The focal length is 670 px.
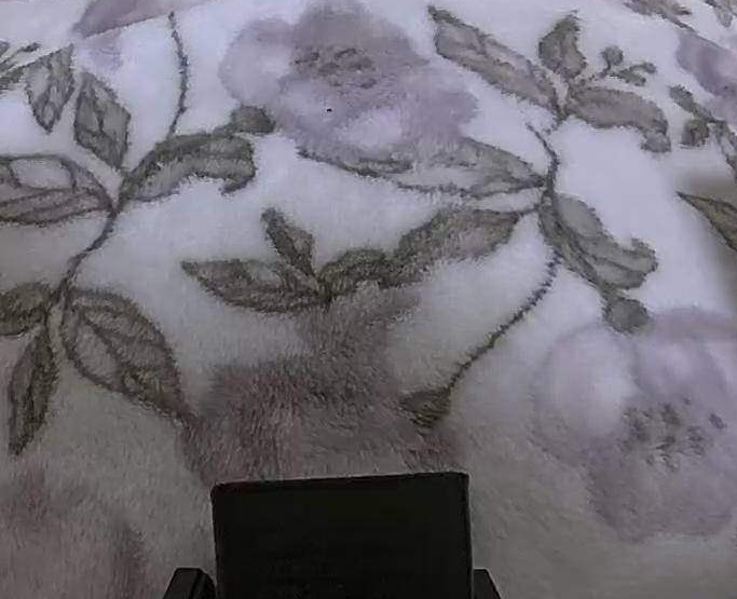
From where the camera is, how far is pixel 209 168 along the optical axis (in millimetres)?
169

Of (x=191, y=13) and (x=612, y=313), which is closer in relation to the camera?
(x=612, y=313)

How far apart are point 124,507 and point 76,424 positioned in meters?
0.02

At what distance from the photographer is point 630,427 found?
14.3 centimetres

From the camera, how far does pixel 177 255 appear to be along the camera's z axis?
15.5 cm

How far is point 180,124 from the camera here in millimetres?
177

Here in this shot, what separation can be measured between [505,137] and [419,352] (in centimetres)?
7.5

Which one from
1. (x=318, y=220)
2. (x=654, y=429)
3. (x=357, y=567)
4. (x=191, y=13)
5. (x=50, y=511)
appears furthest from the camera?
(x=191, y=13)

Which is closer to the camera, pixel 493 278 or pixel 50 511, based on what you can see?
pixel 50 511

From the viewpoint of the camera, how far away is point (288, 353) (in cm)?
14.4

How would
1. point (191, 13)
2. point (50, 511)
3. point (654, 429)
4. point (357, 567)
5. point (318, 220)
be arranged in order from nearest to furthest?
point (357, 567) → point (50, 511) → point (654, 429) → point (318, 220) → point (191, 13)

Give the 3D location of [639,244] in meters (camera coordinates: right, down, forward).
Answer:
(0.073, -0.017, 0.170)

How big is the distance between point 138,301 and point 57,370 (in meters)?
0.03

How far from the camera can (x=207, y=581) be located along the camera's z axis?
0.345 ft

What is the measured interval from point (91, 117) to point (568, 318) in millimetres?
142

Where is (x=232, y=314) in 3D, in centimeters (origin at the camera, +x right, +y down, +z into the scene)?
(-3.1, 0.3, 14.8)

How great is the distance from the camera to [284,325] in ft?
0.48

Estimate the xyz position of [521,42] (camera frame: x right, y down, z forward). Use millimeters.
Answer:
(51, -87, 207)

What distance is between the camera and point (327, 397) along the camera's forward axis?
140 millimetres

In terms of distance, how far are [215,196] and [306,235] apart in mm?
26

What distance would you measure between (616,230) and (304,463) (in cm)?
10.5

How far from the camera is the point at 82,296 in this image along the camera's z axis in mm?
147
